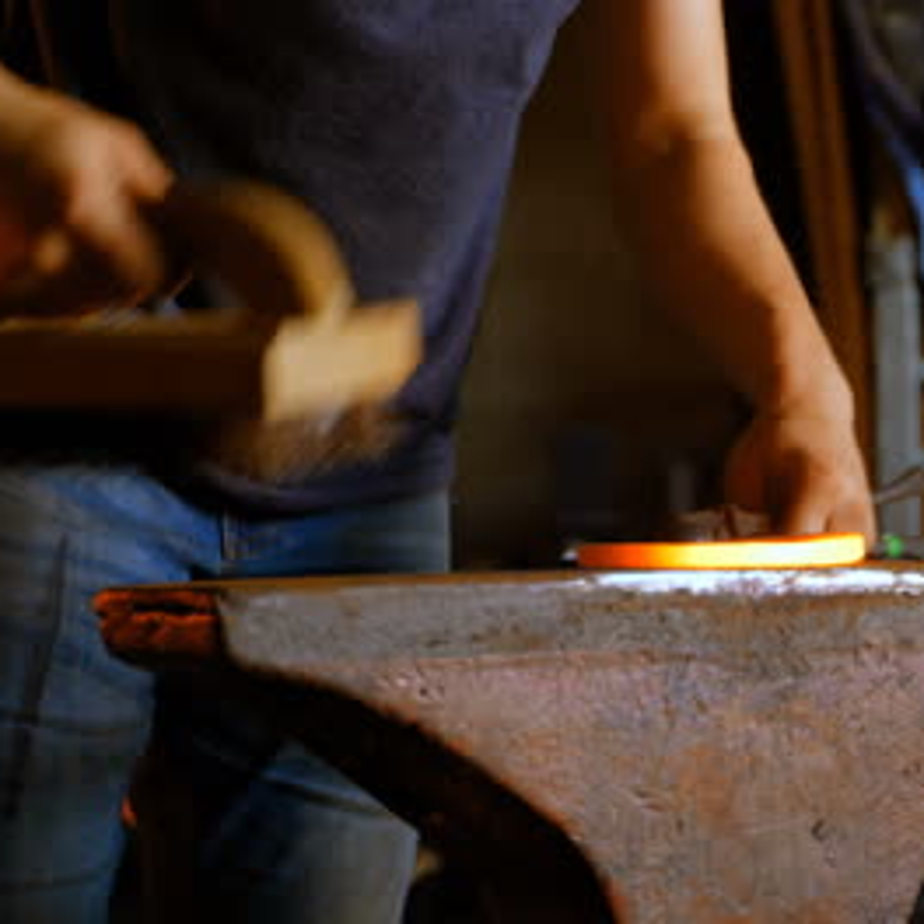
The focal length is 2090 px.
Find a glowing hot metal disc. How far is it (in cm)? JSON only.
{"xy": [726, 554], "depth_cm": 112.1}
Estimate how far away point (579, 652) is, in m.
1.029
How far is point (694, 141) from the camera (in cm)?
145.5
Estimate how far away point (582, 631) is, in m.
1.030
